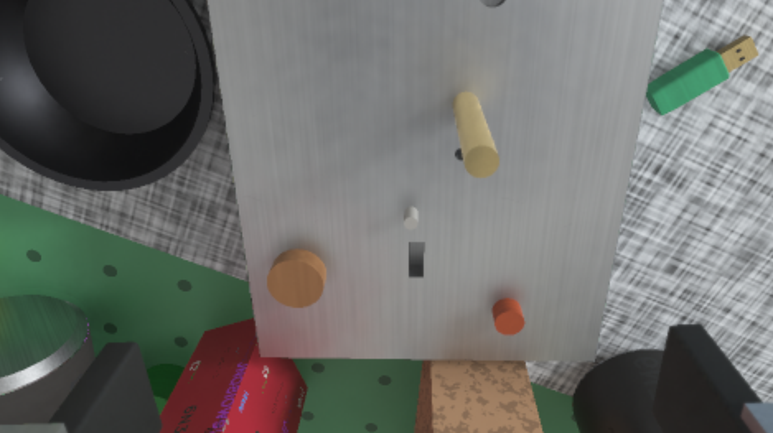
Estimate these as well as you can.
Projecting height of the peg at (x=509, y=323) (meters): 0.008
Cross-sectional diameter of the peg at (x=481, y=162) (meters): 0.008
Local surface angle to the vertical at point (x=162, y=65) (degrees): 90
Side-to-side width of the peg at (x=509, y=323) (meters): 0.011
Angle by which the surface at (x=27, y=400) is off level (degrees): 46
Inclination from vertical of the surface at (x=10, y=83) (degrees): 29
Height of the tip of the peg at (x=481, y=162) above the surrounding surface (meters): 0.048
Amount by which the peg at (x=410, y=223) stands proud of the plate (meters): 0.008
